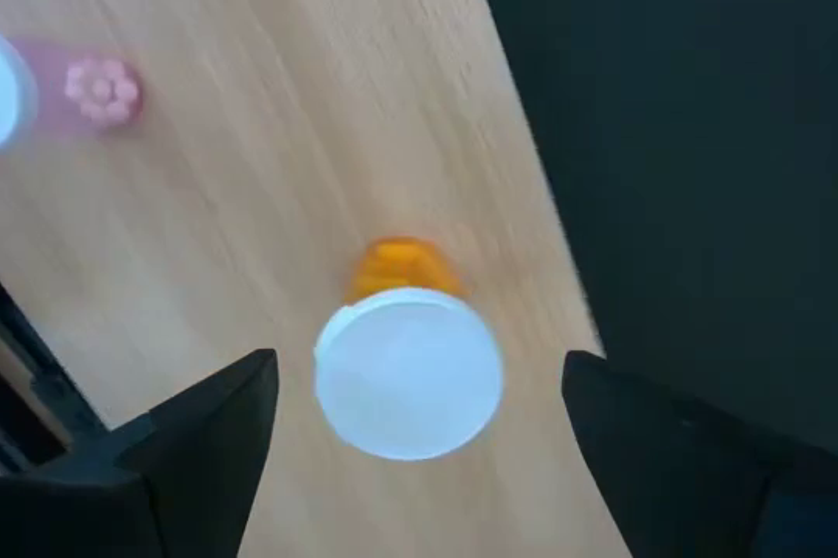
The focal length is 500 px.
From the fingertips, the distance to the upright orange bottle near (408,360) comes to 0.4 centimeters.
